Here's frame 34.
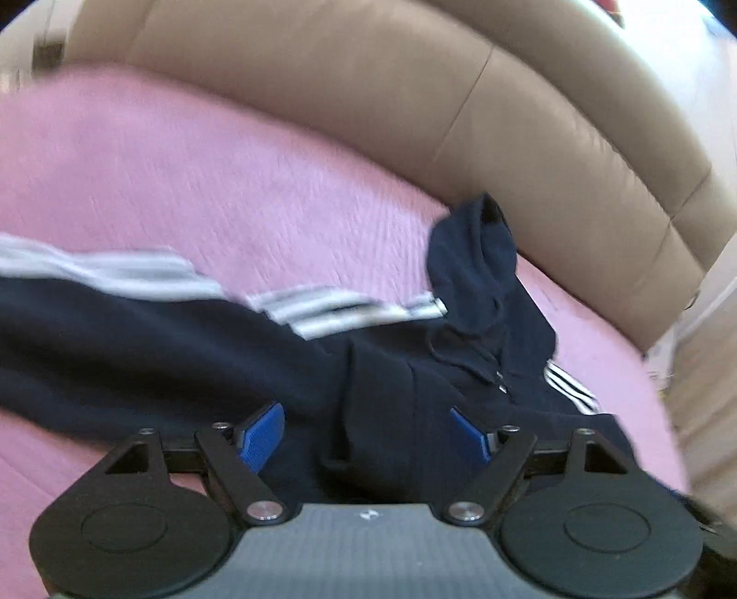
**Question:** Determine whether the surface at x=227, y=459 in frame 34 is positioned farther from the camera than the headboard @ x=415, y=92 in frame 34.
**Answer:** No.

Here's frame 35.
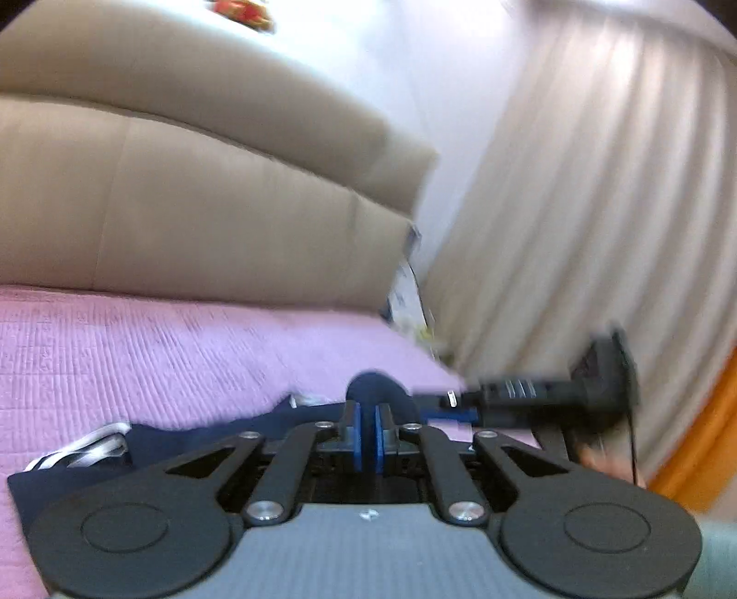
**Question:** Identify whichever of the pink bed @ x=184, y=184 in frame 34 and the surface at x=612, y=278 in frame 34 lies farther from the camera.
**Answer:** surface at x=612, y=278 in frame 34

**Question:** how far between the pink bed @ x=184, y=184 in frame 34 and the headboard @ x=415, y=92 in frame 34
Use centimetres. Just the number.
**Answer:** 41.2

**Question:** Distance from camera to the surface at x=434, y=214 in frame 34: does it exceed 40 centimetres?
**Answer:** Yes.

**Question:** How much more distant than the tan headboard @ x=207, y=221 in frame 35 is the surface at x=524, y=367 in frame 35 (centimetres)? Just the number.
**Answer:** 70.9

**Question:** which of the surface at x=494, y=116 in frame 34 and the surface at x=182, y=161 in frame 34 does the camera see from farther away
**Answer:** surface at x=494, y=116 in frame 34

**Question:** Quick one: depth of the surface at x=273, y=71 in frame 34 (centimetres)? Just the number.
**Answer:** 47.7

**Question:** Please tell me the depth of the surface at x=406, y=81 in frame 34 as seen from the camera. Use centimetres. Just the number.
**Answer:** 48.7

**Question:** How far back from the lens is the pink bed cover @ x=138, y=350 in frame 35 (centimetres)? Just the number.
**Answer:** 42.4

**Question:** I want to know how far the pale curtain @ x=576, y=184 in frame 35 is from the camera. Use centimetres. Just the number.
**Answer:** 111.6

